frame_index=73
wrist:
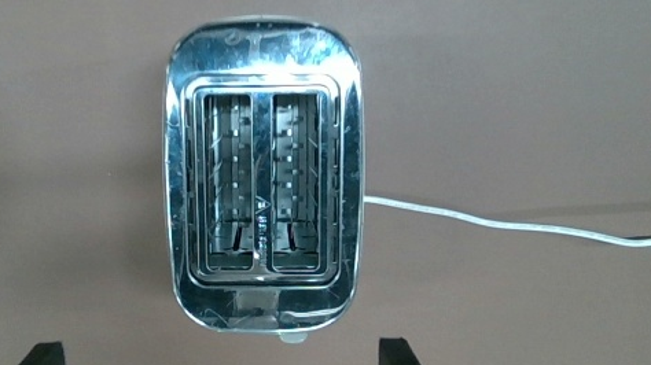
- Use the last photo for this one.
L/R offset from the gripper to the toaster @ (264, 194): 2 cm to the right.
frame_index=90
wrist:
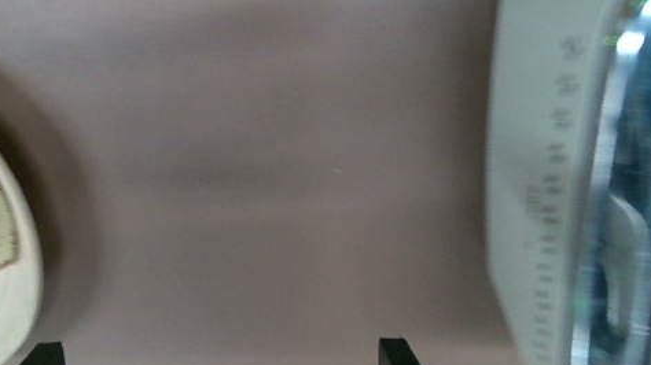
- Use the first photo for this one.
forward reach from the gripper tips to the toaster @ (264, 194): 25 cm.
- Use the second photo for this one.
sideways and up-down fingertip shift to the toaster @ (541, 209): 12 cm to the right, 3 cm up.
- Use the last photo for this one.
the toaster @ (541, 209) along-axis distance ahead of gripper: 5 cm.
